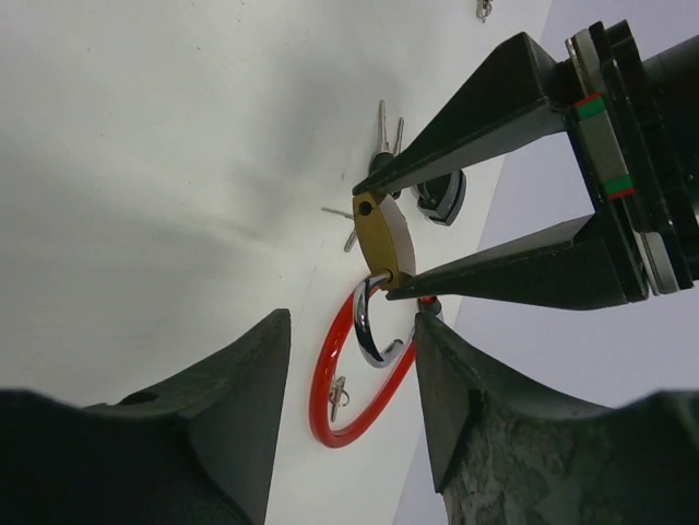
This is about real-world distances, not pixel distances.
point x=392, y=79 to point x=412, y=175 dist:
18.2 cm
more distant: point x=392, y=79 or point x=519, y=218:
point x=519, y=218
viewer distance to point x=484, y=488:
7.2 cm
point x=484, y=488 → point x=49, y=272 length:
14.5 cm
depth reading for point x=49, y=272:
14.0 cm
depth of point x=412, y=175:
15.4 cm
point x=458, y=457 depth:
8.8 cm
